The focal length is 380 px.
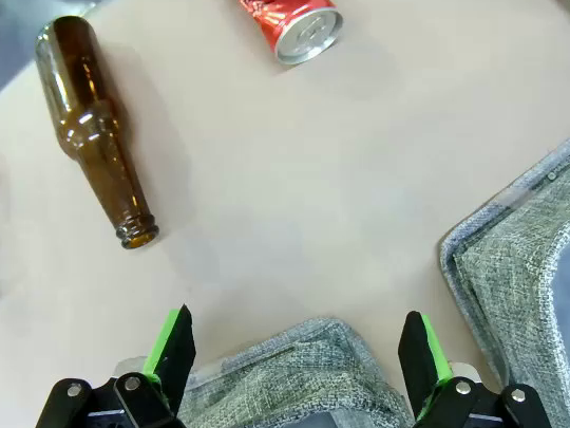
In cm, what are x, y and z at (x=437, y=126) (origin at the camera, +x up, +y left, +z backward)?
(5.9, -10.2, -23.9)

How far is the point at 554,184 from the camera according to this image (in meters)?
0.199

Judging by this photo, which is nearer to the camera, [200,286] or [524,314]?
[524,314]

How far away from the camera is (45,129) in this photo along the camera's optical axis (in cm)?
27.6

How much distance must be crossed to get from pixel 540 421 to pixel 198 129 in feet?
0.823

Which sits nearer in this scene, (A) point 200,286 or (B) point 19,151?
(A) point 200,286

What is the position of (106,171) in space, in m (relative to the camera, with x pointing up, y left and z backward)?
(0.027, 0.112, -0.221)

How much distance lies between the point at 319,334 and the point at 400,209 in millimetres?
93

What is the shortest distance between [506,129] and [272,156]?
0.165 meters

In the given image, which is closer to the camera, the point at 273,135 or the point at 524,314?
the point at 524,314

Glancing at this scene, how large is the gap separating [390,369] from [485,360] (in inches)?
2.58

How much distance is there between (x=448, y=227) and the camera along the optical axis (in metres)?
0.231

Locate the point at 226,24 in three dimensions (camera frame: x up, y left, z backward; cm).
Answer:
(14.5, 4.3, -26.6)

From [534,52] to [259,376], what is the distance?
0.301 meters

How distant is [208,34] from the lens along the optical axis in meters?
0.267

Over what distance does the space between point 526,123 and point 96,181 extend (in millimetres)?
295

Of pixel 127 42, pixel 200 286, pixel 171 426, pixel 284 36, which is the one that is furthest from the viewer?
pixel 127 42

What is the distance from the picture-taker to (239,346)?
0.237 metres

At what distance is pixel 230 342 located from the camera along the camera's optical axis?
0.782ft

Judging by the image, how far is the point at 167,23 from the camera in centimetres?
27.3

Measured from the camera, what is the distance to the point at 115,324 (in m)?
0.249

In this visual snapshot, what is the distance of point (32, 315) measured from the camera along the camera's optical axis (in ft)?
0.849

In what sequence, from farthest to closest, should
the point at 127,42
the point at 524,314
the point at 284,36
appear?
1. the point at 127,42
2. the point at 284,36
3. the point at 524,314
